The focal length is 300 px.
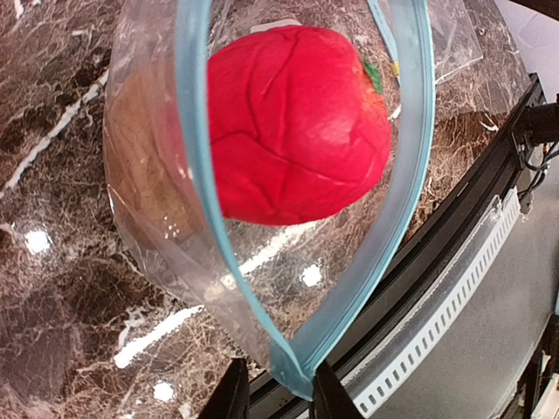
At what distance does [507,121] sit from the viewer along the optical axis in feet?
1.082

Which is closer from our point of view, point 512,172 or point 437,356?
point 437,356

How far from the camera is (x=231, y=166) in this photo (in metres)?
0.071

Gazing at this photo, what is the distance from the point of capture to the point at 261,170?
7.0 centimetres

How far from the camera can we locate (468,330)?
0.934 ft

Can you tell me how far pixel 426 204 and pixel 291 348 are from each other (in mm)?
218

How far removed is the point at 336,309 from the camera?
87 millimetres

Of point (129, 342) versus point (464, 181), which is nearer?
point (129, 342)

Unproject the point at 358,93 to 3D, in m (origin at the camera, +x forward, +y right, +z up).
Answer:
(0.067, 0.021, 0.028)

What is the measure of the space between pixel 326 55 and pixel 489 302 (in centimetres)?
39.0

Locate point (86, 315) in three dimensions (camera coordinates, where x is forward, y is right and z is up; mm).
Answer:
(146, -109, -62)

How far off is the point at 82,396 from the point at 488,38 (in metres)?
0.624

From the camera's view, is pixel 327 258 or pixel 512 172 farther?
pixel 512 172

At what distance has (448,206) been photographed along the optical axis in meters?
0.261

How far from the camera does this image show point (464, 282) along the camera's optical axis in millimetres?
274

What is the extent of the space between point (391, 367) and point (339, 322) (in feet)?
0.673

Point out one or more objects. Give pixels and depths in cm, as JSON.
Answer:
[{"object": "red-pink ball", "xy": [297, 121], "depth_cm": 6.4}]

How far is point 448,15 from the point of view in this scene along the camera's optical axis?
27.5cm
